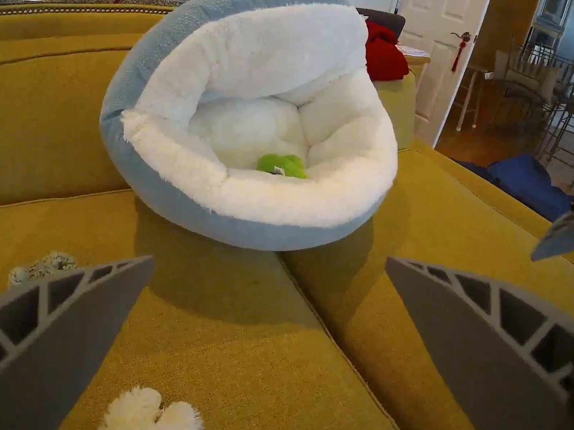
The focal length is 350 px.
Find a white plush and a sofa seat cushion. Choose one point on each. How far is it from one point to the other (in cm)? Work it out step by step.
White plush: pixel (256, 84), depth ≈ 48.4 cm
Sofa seat cushion: pixel (220, 332), depth ≈ 39.0 cm
Offset across the image ≈ 30.7 cm
Depth offset = 48.4 - 39.0 = 9.4 cm
Straight-line distance = sqrt(offset across the image^2 + depth offset^2) = sqrt(30.7^2 + 9.4^2) = 32.1 cm
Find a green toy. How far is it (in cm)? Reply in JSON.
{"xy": [288, 166], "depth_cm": 51.3}
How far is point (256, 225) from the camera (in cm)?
39.2
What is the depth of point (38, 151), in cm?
54.9
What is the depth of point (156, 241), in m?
0.48
